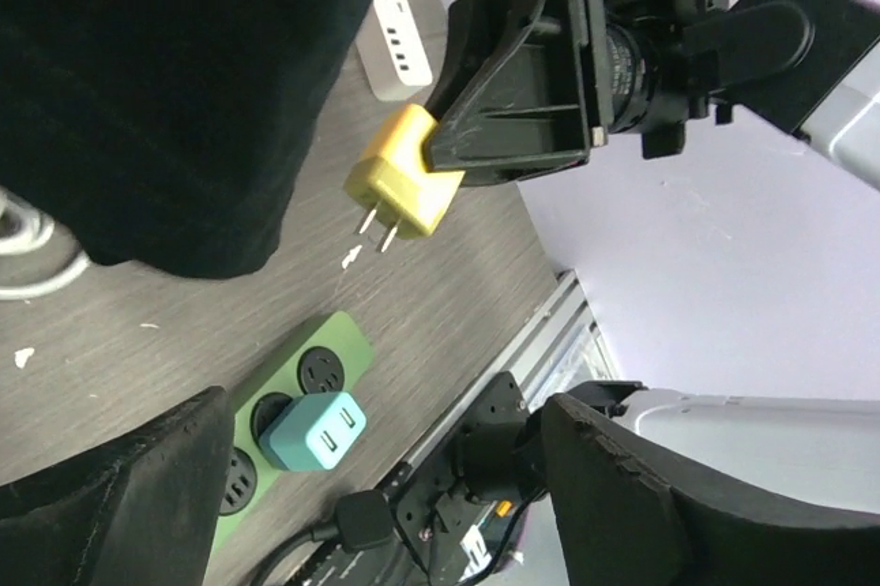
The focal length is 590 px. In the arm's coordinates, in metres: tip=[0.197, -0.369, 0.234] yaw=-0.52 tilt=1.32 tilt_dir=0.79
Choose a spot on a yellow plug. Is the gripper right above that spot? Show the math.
Yellow plug: pixel (405, 194)
Spot straight below the gripper: (80, 467)
Offset right in the picture: about 0.053 m
Offset up in the picture: about 0.104 m
Picture right, in the arm's axes = (cos(yaw), sin(yaw)) = (cos(-0.52), sin(-0.52)) = (0.868, -0.497)
Picture up, in the arm's axes = (-sin(yaw), cos(yaw)) = (0.497, 0.868)
Move = offset right * picture right + offset up * picture up = 0.053 * (0.868, -0.497) + 0.104 * (0.497, 0.868) = (0.098, 0.064) m
Target = tip + move = (0.197, -0.369) + (0.098, 0.064) = (0.295, -0.305) m
Distance to move = sqrt(0.098^2 + 0.064^2) = 0.117 m
Lined up (within 0.02 m)? 0.117 >= 0.02, so no
